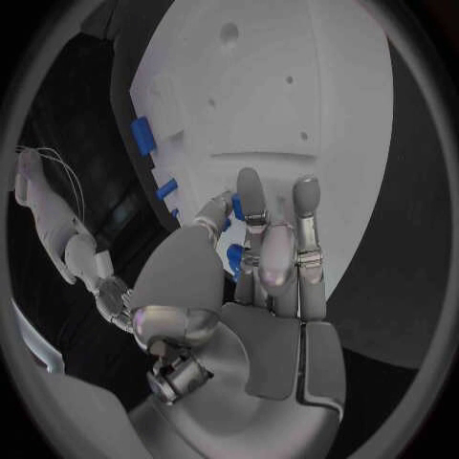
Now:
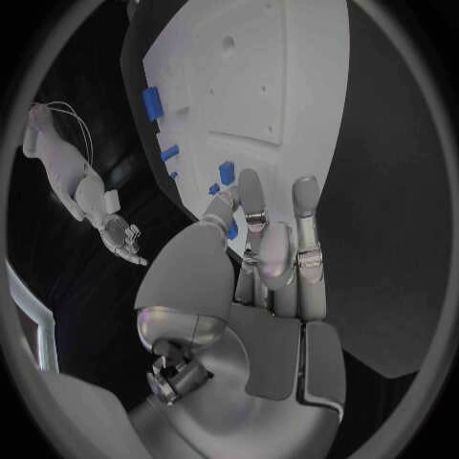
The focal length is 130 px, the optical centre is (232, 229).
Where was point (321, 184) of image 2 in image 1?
[370, 199]
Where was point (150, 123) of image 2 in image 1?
[143, 159]
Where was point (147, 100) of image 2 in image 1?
[137, 132]
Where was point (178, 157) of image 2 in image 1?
[177, 192]
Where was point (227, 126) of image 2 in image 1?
[238, 143]
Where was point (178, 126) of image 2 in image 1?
[174, 156]
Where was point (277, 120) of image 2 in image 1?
[314, 123]
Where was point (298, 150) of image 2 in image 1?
[341, 160]
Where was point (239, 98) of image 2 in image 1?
[254, 99]
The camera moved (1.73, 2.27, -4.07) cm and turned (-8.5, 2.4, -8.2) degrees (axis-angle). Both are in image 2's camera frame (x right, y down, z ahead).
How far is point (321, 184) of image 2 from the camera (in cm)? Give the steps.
Match in image 1: (370, 199)
Lens distortion: too large to triangulate
Estimated depth ≈ 10.6 cm
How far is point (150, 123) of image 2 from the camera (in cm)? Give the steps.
Match in image 1: (143, 159)
Lens distortion: too large to triangulate
Estimated depth ≈ 31.5 cm
